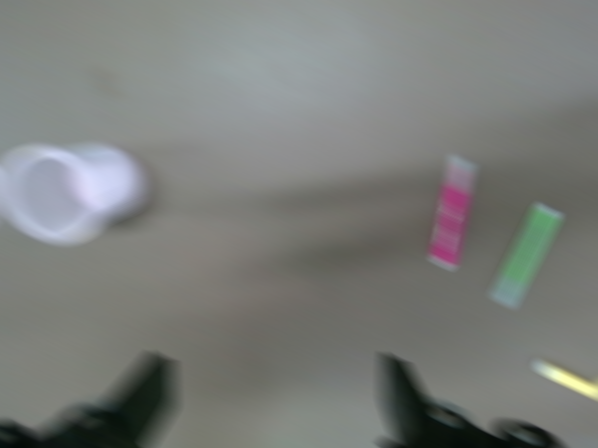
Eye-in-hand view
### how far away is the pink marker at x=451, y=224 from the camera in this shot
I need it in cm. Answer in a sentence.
The z-distance from the camera to the pink marker at x=451, y=224 is 43.5 centimetres.

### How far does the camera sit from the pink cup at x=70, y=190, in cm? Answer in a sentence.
The camera sees the pink cup at x=70, y=190 at a depth of 42.5 centimetres.

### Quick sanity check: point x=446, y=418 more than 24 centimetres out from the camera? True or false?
false

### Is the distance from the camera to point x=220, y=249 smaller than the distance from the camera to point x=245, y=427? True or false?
true

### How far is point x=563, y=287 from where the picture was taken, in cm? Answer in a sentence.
The picture puts point x=563, y=287 at a depth of 45.8 centimetres.

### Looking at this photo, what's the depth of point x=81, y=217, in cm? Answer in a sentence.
The picture puts point x=81, y=217 at a depth of 41.4 centimetres.

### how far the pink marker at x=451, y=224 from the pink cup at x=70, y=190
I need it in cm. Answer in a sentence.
The pink marker at x=451, y=224 and the pink cup at x=70, y=190 sit about 45.6 centimetres from each other.

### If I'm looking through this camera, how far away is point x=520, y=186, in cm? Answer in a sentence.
From the lens, point x=520, y=186 is about 42.5 centimetres away.

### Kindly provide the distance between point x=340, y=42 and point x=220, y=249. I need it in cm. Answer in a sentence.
The direct distance between point x=340, y=42 and point x=220, y=249 works out to 27.8 centimetres.

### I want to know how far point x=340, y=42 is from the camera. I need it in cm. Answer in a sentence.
In this image, the depth of point x=340, y=42 is roughly 38.8 centimetres.

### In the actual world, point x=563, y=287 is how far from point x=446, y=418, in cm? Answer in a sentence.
The vector from point x=563, y=287 to point x=446, y=418 has a length of 46.1 centimetres.

